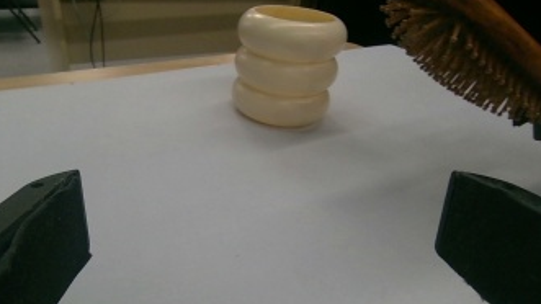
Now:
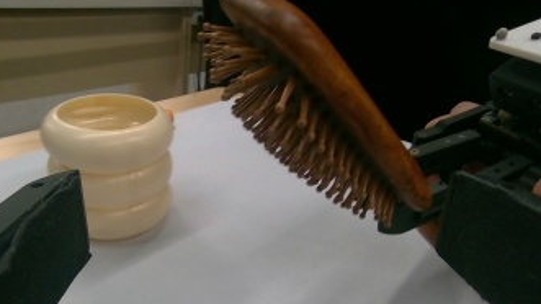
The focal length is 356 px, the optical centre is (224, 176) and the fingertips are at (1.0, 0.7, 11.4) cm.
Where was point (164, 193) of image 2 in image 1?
[325, 97]
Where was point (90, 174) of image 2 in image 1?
[273, 59]
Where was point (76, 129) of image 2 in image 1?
[271, 20]
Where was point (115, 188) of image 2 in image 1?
[293, 76]
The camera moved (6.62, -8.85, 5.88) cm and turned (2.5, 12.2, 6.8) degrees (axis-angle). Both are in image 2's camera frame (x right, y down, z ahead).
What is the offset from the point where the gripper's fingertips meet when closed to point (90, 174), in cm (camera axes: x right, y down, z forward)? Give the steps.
In image 1: (273, 59)
Lens distortion: small
Corrected for the turn = (273, 59) rotated by (-2.5, -12.2, -6.8) degrees = (184, 76)
Shift in y = 76 - 174 = -98 px
Pixels from centre = 76 - 176 = -100 px
Depth = (focal length × move down - pixels from centre × move ahead) / shift = (356 × (-8.85) - (-100) × 5.88) / (-98) = (-3150.6 - (-588)) / (-98) = -2562.6 / (-98) = 26.1 cm
Right of the camera = (x - centre x) × depth / focal length = (90 - 224) × 26.1 / 356 = -9.8 cm
Down from the camera = (y - centre y) × depth / focal length = (174 - 176) × 26.1 / 356 = -0.1 cm
From the fingertips = (right, down, depth) - fingertips = (-9.8, -0.1, 26.1) - (1.0, 0.7, 11.4) = (-10.8, -0.8, 14.7) cm
Between the fingers? no
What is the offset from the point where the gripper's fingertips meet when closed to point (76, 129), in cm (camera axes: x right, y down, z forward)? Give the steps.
In image 1: (271, 20)
Lens distortion: small
Corrected for the turn = (271, 20) rotated by (-2.5, -12.2, -6.8) degrees = (177, 38)
Shift in x = 177 - 76 = 101 px
Pixels from centre = 177 - 224 = -47 px
Depth = (focal length × move right - pixels from centre × move ahead) / shift = (356 × 6.62 - (-47) × 5.88) / 101 = (2356.72 - (-276.36)) / 101 = 2633.08 / 101 = 26.1 cm
Right of the camera = (x - centre x) × depth / focal length = (76 - 224) × 26.1 / 356 = -10.9 cm
Down from the camera = (y - centre y) × depth / focal length = (129 - 176) × 26.1 / 356 = -3.4 cm
From the fingertips = (right, down, depth) - fingertips = (-10.9, -3.4, 26.1) - (1.0, 0.7, 11.4) = (-11.9, -4.1, 14.7) cm
Between the fingers? no
